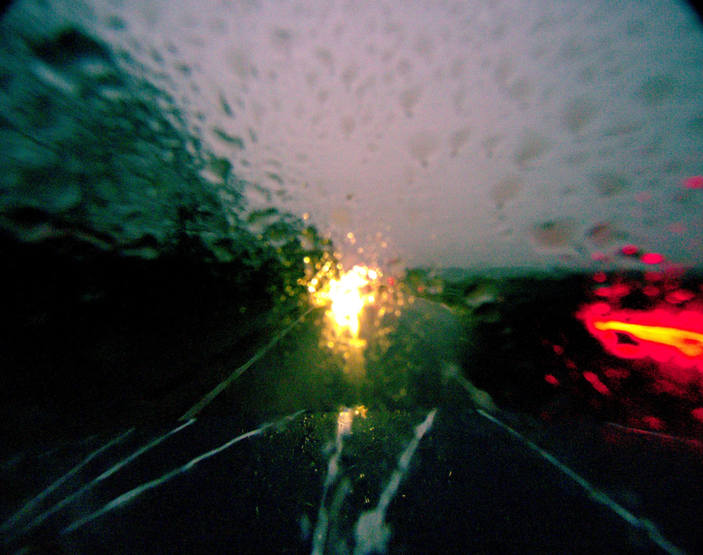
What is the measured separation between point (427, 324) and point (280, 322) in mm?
5992

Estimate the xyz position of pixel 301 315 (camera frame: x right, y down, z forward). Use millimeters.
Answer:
(-2325, 1743, 11893)

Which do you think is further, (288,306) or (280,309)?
(288,306)

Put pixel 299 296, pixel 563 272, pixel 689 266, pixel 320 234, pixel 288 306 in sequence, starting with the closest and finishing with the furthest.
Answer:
pixel 689 266 < pixel 563 272 < pixel 288 306 < pixel 299 296 < pixel 320 234

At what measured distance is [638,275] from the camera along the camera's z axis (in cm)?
152

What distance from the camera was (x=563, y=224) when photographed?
195 cm

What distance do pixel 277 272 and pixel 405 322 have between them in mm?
21152

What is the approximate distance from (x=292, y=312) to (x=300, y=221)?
39617 mm

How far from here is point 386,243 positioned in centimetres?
262

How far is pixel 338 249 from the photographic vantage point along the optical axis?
79.1 m

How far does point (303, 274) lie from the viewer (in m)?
43.6

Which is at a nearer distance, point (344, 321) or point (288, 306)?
point (344, 321)

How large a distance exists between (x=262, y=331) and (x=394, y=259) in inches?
294

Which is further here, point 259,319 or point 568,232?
point 259,319

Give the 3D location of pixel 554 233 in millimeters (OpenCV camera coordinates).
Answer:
(1384, -303, 1794)

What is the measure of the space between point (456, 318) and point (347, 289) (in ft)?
63.0

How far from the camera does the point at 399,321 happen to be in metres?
9.18

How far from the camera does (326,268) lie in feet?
228

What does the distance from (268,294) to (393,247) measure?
22278 millimetres

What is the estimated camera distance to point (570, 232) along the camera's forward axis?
203 centimetres

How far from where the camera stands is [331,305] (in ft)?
49.8

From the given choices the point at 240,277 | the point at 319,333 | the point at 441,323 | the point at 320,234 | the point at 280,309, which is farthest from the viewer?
the point at 320,234

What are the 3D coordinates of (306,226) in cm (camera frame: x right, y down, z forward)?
(-885, -965, 4935)
